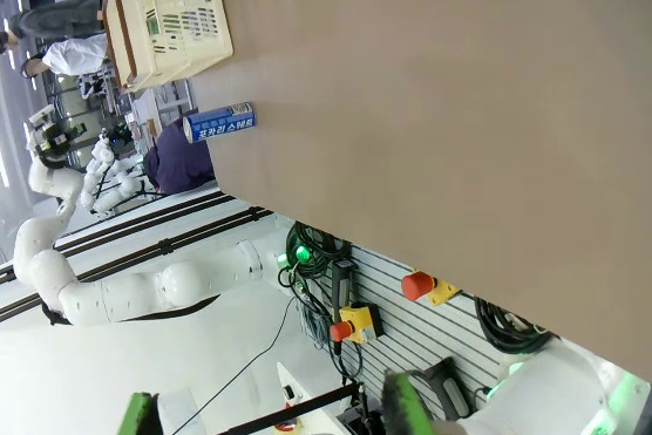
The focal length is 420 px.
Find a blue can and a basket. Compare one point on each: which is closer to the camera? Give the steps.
Blue can: pixel (218, 123), depth ≈ 76.7 cm
Basket: pixel (177, 28), depth ≈ 69.4 cm
Depths: 69.4 < 76.7
Answer: basket
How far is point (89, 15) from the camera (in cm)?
247.6
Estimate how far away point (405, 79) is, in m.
0.39
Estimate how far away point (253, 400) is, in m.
1.85
